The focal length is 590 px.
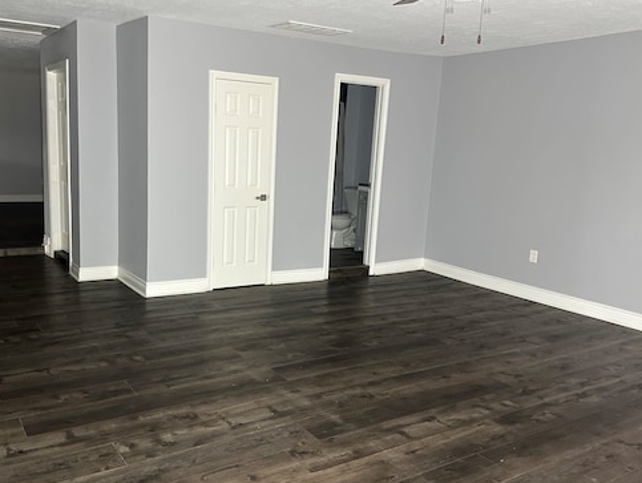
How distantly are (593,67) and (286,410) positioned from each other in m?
4.11

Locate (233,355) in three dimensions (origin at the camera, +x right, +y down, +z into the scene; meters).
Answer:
(-0.60, 0.78, 3.96)

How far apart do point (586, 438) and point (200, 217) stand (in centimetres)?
360

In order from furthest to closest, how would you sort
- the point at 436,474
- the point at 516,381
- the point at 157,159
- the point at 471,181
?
1. the point at 471,181
2. the point at 157,159
3. the point at 516,381
4. the point at 436,474

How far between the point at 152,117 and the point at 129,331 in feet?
6.13

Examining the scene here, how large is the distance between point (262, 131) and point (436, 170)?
7.48ft

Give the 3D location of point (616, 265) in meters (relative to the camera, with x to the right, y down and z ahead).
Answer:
(2.54, 0.21, 5.22)

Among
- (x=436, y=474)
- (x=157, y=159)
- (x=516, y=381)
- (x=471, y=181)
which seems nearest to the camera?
(x=436, y=474)

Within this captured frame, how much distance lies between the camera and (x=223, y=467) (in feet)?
8.52

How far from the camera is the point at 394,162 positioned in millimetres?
6632

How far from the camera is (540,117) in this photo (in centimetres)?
576

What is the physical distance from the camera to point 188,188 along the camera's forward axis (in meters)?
5.27

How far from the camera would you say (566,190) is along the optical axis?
5546 mm

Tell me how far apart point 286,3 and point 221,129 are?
1.55 meters

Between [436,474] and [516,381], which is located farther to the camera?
[516,381]

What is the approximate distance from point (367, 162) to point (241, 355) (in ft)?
16.4

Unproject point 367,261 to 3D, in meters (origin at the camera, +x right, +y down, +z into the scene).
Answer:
(0.52, 0.23, 6.72)

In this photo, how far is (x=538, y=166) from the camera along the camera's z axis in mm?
5779

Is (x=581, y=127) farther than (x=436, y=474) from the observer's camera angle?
Yes

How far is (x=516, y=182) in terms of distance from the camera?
599 centimetres

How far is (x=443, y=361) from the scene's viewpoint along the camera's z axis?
13.5ft

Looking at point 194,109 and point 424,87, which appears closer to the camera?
point 194,109

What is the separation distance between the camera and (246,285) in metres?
5.82
